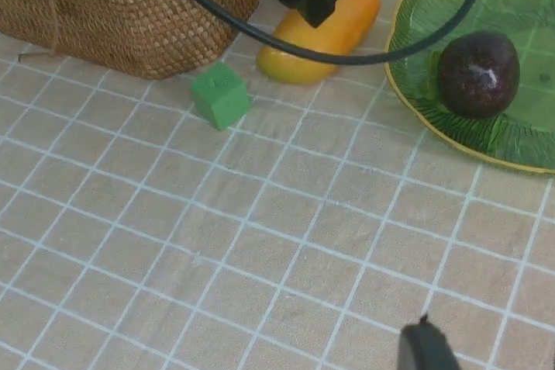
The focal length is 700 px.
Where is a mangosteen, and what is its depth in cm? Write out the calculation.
Pixel: (479, 59)
Opposite edges: (478, 32), (478, 119)
Span in pixels = 119 - 32 = 87 px
Physical span ~ 6.2 cm
Depth = focal length * physical span / span in pixels = 700 * 6.2 / 87 = 49.9 cm
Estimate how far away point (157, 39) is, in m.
0.588
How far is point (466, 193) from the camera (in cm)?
51.6
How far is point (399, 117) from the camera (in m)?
0.564
